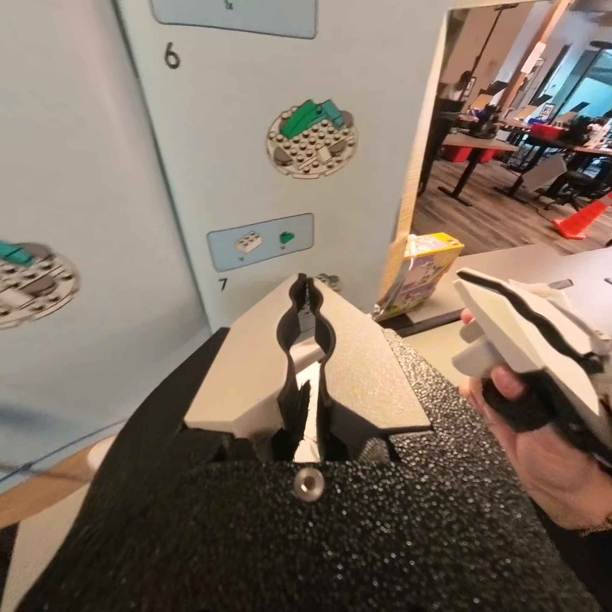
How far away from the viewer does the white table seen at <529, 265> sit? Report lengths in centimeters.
Roughly 71.5 cm from the viewpoint.

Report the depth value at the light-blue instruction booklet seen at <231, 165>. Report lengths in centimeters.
Roughly 10.5 cm from the viewpoint.

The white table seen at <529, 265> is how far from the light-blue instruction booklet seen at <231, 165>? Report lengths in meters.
Around 0.896 m, point to point.

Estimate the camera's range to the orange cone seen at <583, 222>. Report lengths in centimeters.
The camera is 293.4 cm from the orange cone seen at <583, 222>.

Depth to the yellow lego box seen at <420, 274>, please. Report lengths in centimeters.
Estimated at 40.6 cm.

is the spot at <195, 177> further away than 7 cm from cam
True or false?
true

